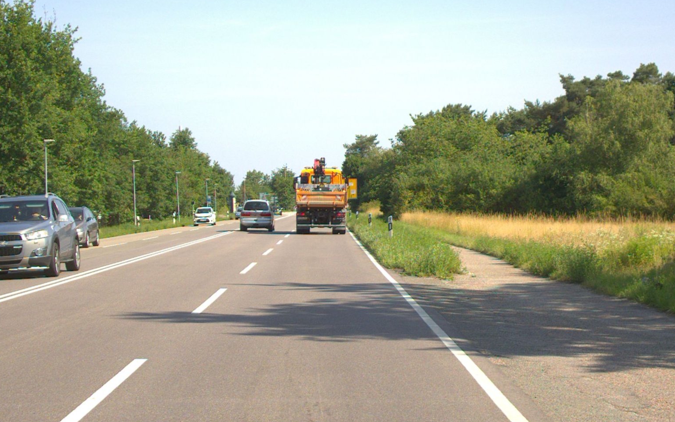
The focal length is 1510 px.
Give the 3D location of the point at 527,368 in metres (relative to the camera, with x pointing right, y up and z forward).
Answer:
(1.82, -1.50, 14.42)

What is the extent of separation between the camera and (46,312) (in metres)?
20.2

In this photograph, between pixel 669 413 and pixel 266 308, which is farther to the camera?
pixel 266 308

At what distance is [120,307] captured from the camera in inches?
843

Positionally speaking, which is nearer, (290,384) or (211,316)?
(290,384)

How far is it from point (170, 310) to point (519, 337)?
5.44 metres

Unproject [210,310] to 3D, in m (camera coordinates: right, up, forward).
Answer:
(-1.74, -1.36, 20.74)

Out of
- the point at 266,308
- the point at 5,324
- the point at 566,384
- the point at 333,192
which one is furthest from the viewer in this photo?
the point at 333,192

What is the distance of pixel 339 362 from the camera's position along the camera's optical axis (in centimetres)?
1446

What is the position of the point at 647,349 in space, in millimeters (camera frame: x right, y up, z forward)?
(3372, -1497, 16396)

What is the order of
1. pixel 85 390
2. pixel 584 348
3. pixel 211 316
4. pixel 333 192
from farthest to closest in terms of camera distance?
1. pixel 333 192
2. pixel 211 316
3. pixel 584 348
4. pixel 85 390

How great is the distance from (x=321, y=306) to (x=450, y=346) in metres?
6.06

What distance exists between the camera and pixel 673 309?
861 inches

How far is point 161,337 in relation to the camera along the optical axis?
1683 centimetres

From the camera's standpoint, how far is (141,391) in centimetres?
1214

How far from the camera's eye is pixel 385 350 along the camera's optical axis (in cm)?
1562

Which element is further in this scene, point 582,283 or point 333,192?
point 333,192

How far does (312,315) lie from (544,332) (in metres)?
3.42

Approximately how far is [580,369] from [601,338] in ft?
11.1

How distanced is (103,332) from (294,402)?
6281mm

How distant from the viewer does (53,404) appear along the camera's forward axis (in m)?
11.2

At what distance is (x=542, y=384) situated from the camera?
514 inches

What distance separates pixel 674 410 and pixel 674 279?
530 inches
